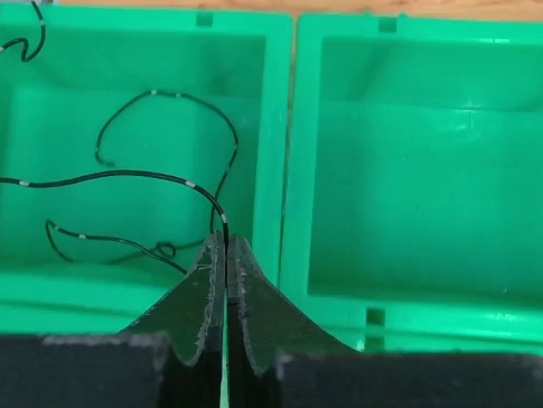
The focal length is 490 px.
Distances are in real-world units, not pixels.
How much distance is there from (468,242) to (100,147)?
20.2cm

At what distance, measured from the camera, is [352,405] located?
32 mm

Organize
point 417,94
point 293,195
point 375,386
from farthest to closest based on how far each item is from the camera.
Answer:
1. point 417,94
2. point 293,195
3. point 375,386

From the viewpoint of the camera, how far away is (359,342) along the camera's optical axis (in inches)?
6.98

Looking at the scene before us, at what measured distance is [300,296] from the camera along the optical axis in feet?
0.585

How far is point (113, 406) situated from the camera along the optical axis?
0.031 meters

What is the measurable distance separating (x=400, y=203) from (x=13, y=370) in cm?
24.4

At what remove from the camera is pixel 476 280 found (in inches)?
10.09

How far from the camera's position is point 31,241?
25.4 centimetres

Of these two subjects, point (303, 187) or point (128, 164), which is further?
point (128, 164)

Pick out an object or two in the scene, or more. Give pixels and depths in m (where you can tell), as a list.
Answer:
- green bin (270, 140): 0.184 m
- black wire (134, 173)

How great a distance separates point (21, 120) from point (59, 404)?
27.0cm

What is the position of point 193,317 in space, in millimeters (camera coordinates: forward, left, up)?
(85, 14, -20)

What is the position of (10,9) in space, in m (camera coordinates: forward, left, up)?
(0.190, 0.109, 0.081)

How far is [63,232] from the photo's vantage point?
10.00 inches

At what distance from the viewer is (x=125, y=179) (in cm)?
25.9

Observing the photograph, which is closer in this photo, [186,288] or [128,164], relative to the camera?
[186,288]

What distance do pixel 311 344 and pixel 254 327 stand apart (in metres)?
0.011
